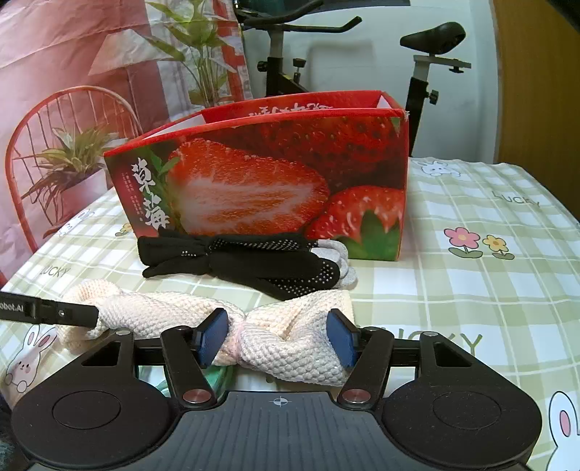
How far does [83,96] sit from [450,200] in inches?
32.00

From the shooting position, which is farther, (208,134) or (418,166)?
(418,166)

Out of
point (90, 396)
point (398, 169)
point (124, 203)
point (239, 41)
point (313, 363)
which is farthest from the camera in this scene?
point (239, 41)

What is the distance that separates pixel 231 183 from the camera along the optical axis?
224 millimetres

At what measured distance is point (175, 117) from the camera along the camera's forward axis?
738mm

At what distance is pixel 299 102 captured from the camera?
362 mm

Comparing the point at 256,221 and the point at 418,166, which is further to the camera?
the point at 418,166

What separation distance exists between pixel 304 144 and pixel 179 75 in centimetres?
77.8

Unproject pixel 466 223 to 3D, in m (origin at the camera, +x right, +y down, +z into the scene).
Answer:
(0.212, -0.033, 0.248)

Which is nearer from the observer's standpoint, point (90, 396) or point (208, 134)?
point (90, 396)

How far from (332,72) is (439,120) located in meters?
0.551

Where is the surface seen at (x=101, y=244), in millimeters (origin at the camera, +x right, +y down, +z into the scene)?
(-267, -13, 350)

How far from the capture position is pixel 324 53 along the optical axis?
3.386ft

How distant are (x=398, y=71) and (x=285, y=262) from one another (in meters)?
1.197

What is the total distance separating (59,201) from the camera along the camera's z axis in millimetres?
510

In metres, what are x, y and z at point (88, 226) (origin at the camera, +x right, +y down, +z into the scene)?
(-0.355, -0.050, 0.420)

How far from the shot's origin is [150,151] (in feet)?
0.748

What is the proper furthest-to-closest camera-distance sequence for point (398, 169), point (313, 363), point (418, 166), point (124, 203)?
point (418, 166)
point (124, 203)
point (398, 169)
point (313, 363)

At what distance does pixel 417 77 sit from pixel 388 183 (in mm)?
838

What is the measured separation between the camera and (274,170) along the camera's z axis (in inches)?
8.05

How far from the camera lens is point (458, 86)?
2.580 ft

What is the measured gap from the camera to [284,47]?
110.6cm

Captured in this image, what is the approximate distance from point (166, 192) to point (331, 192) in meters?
0.162
